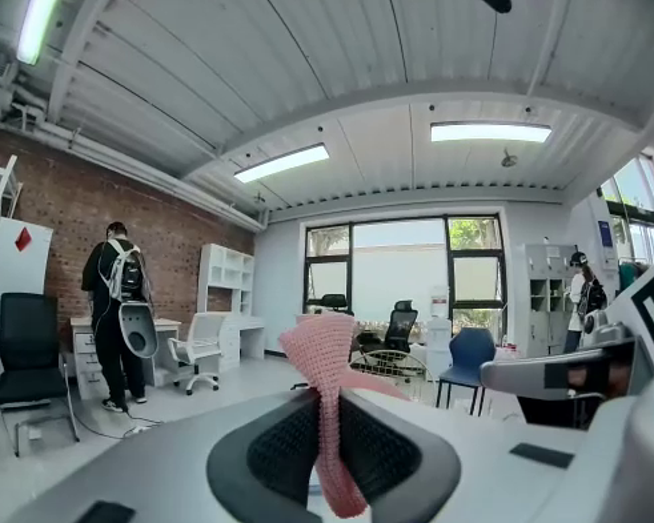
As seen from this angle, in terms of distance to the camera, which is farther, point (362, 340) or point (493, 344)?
point (362, 340)

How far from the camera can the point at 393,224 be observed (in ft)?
11.391

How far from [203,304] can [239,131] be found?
2.404 m

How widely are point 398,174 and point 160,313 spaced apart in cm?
383.8

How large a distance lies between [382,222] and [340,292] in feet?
4.805

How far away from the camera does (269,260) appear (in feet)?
12.753

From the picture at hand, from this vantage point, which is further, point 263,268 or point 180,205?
point 263,268

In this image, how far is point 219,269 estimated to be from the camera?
3004mm

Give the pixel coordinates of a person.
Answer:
(111, 312)

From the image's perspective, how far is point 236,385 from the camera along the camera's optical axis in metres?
1.967

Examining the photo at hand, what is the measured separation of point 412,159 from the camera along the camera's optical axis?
238.7cm

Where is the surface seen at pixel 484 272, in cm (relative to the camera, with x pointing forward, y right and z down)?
(273.1, 249.0, 10.9)

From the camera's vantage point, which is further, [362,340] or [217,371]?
[362,340]

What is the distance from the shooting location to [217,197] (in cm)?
342.1

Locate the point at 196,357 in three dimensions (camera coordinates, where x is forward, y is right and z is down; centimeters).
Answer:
(167.3, -132.8, 94.0)

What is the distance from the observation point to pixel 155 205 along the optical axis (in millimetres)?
2253

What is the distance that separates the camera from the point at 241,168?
2674 millimetres

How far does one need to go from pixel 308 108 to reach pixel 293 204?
213.2cm
